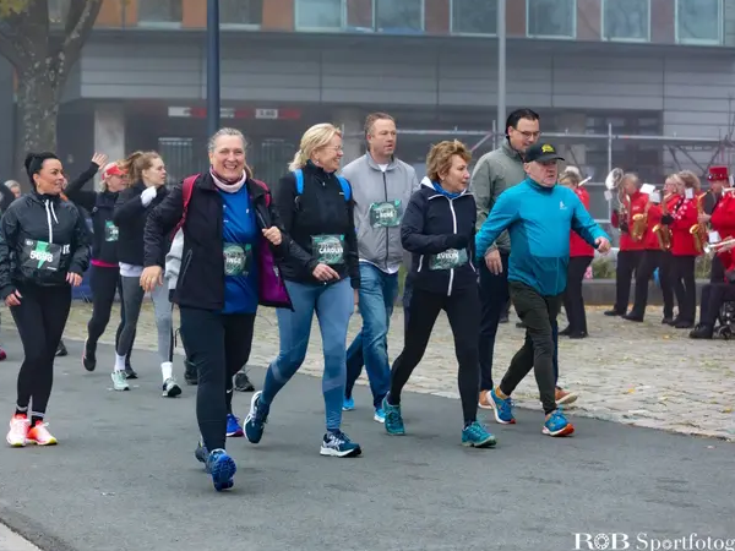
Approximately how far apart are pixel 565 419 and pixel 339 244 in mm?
1864

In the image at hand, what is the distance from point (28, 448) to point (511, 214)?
3.18m

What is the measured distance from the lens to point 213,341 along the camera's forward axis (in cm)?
784

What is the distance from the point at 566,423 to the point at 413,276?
1.32 metres

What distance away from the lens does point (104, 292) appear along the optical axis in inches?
525

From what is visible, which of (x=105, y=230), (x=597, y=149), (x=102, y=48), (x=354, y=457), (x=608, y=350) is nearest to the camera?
(x=354, y=457)

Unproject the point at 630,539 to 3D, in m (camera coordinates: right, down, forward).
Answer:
(1.04, 1.05, 6.37)

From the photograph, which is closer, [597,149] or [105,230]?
[105,230]

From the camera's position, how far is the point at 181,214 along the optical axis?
311 inches

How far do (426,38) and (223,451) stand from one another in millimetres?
35537

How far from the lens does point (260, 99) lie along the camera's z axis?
42535 millimetres

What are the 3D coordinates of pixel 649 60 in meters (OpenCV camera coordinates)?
(7.84, -5.97, 44.61)

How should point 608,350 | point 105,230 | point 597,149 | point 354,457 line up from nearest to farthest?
point 354,457 → point 105,230 → point 608,350 → point 597,149

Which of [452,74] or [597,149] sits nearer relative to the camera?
[597,149]

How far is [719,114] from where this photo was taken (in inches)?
1768

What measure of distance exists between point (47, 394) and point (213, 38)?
11.1 m

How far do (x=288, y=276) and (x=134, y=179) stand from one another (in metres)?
4.07

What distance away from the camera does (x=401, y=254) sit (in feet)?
33.4

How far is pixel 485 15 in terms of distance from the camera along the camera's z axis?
141 feet

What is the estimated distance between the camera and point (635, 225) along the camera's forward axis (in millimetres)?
19930

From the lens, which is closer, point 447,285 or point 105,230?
point 447,285

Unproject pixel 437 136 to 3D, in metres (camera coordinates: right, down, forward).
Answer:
(1.47, -2.90, 33.44)

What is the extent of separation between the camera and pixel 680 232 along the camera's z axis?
1867cm
